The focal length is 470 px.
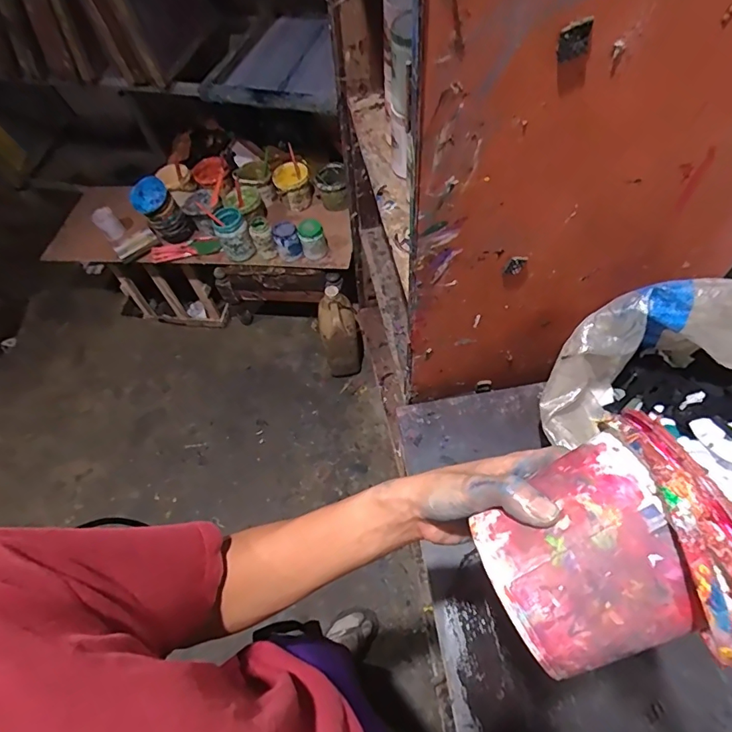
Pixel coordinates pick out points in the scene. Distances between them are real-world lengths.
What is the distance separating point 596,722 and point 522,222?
618 millimetres

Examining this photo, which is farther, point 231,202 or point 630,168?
point 231,202

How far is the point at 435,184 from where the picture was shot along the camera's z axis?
49.1 cm

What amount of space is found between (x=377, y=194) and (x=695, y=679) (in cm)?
94.9

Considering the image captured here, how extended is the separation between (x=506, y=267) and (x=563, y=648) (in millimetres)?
467

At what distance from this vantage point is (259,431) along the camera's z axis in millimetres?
1741

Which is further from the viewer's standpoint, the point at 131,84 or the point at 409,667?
the point at 131,84

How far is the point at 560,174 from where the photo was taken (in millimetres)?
511

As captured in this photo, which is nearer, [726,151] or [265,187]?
[726,151]

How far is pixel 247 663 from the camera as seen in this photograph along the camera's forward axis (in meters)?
0.447

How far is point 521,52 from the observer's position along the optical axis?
39.6 cm

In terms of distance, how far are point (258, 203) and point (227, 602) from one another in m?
1.583

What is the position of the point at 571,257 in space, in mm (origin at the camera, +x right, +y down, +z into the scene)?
(277, -146, 632)

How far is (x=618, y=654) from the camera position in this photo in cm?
25.8

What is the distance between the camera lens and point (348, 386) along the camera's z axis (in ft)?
5.951

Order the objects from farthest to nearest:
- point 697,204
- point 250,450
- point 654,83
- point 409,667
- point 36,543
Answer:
point 250,450 → point 409,667 → point 697,204 → point 654,83 → point 36,543

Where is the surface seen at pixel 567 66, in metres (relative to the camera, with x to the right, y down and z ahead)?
(0.176, -0.264, 0.413)

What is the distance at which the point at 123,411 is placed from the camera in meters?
1.853

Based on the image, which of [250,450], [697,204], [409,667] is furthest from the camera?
[250,450]

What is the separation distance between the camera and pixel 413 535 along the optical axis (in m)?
0.362

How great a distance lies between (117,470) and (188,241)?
90.6 centimetres

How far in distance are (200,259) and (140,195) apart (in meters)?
0.351

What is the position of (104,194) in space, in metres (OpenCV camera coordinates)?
(-1.218, -0.797, 2.192)
